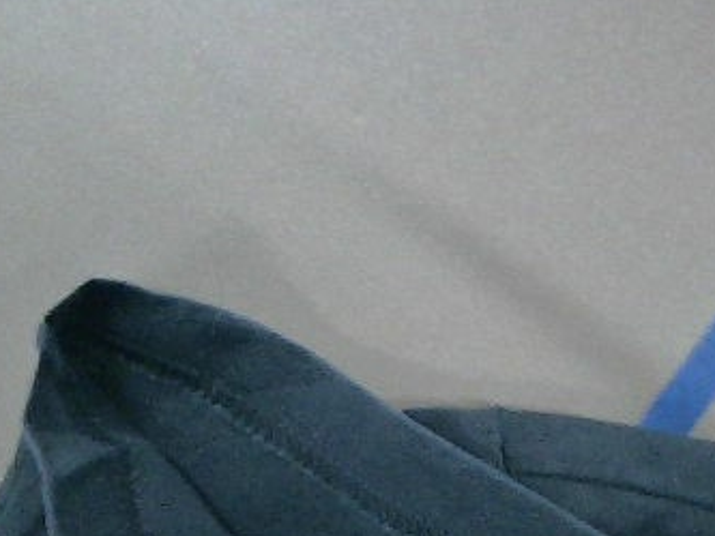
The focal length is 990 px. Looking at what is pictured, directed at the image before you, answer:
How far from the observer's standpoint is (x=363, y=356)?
0.205 metres

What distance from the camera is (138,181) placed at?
21.2 cm

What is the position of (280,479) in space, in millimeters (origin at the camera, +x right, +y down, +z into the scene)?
(-18, 49, 229)

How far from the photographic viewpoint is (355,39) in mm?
210

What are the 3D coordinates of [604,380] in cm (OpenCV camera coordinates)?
(5.1, 2.3, 20.1)

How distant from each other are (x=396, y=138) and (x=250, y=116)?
0.101 feet

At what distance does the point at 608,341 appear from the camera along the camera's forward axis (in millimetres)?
201

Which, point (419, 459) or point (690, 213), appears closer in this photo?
point (690, 213)

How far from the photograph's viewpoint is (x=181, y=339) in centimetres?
22.7

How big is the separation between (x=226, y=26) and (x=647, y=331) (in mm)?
108

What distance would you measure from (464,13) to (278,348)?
81 mm

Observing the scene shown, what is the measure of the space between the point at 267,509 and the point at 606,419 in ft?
0.268

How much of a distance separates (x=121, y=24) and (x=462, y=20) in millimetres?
71

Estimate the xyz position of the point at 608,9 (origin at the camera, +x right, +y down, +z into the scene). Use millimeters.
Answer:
(51, -52, 206)

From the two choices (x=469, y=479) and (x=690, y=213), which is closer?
(x=690, y=213)

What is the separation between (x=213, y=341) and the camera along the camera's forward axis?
227 mm

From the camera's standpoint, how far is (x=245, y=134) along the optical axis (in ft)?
0.691

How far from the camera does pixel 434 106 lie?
0.208 metres

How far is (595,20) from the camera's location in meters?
0.206
